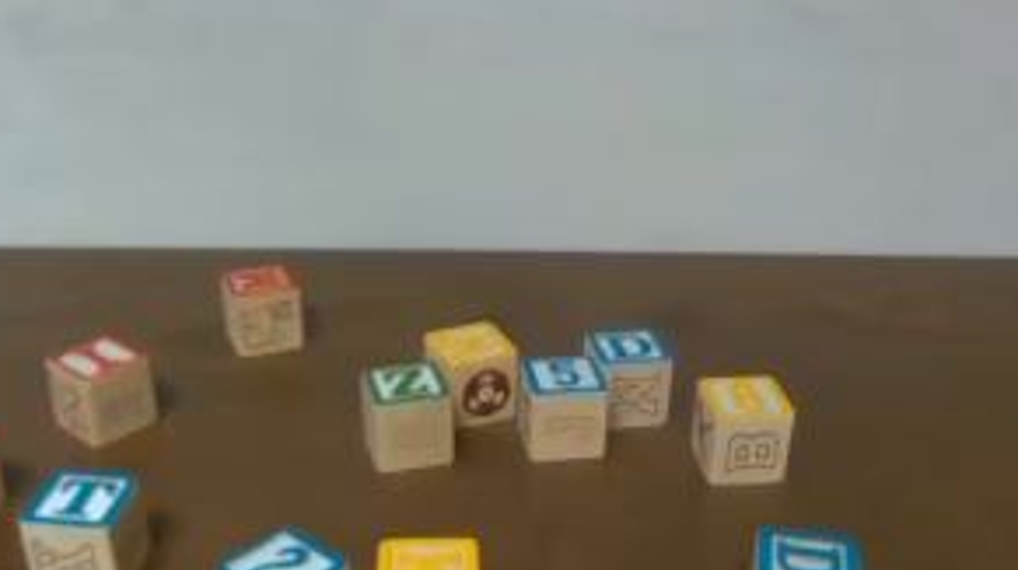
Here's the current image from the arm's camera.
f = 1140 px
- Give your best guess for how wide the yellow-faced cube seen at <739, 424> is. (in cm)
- approx. 3.7 cm
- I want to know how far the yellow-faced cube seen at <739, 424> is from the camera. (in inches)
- approx. 16.8 in
